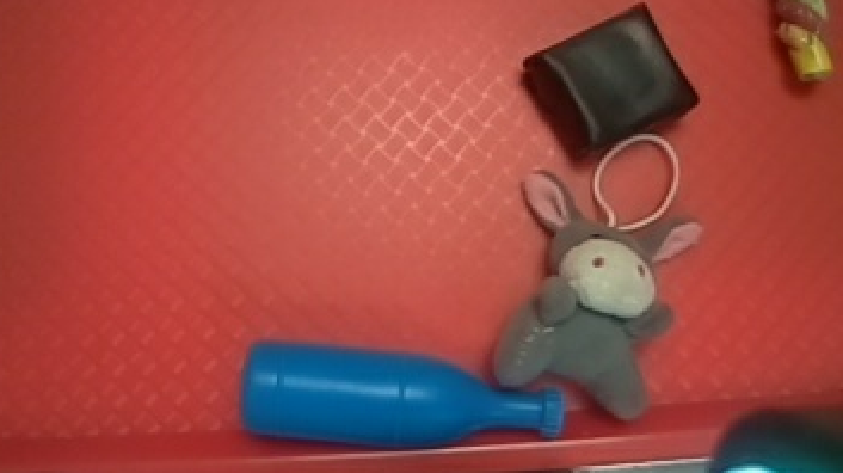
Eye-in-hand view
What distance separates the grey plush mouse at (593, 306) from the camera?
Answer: around 265mm
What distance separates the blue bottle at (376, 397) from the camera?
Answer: around 269mm
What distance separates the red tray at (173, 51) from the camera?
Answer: around 301mm
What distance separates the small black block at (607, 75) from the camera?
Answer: around 282mm
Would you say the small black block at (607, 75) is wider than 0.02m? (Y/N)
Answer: Y
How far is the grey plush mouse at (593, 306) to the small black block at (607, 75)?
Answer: around 84mm
